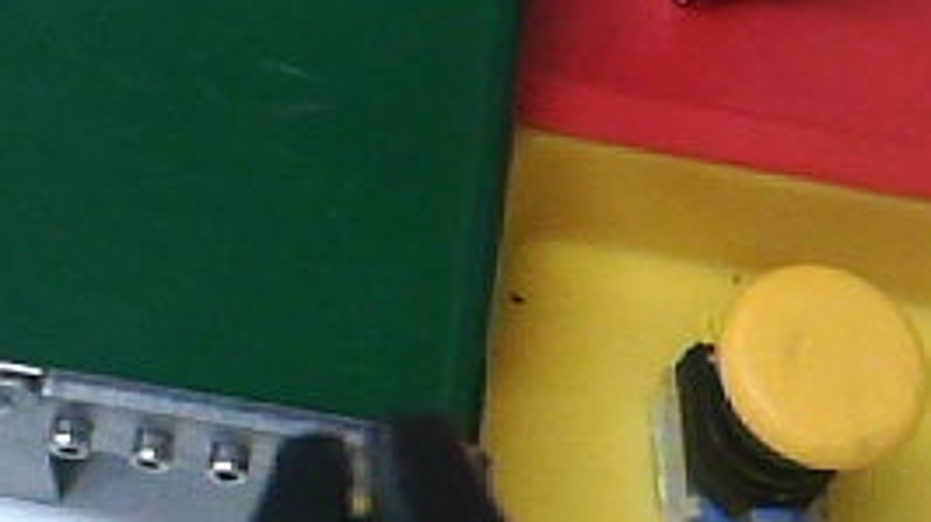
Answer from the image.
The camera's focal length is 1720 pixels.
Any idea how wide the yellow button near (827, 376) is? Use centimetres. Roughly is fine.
4

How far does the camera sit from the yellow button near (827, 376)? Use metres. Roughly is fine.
0.31

